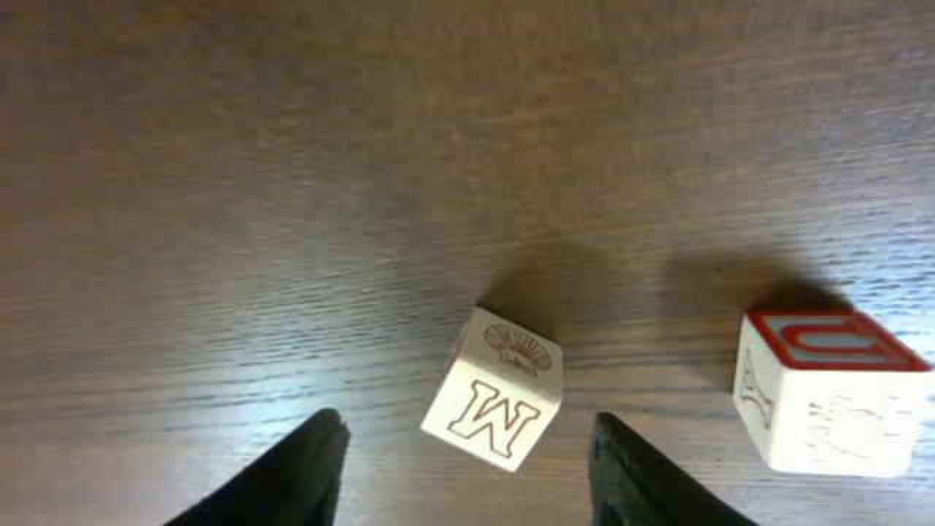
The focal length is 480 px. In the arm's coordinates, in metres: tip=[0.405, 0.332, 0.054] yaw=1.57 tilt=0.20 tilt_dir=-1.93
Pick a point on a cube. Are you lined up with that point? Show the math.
Cube: pixel (498, 395)
Spot straight below the gripper: (487, 346)
Error right in the image ≈ 0.004 m
Error up in the image ≈ -0.010 m
Image right, in the arm's axes = (cos(yaw), sin(yaw)) = (cos(1.57), sin(1.57)) = (0.001, 1.000)
Image up, in the arm's axes = (-sin(yaw), cos(yaw)) = (-1.000, 0.001)
Move = error right * image right + error up * image up = 0.004 * (0.001, 1.000) + (-0.010) * (-1.000, 0.001) = (0.010, 0.004) m
Goal = tip + move = (0.405, 0.332) + (0.010, 0.004) = (0.415, 0.336) m
Length of the move = sqrt(0.010^2 + 0.004^2) = 0.011 m
Lined up (within 0.02 m)? 0.011 < 0.02, so yes
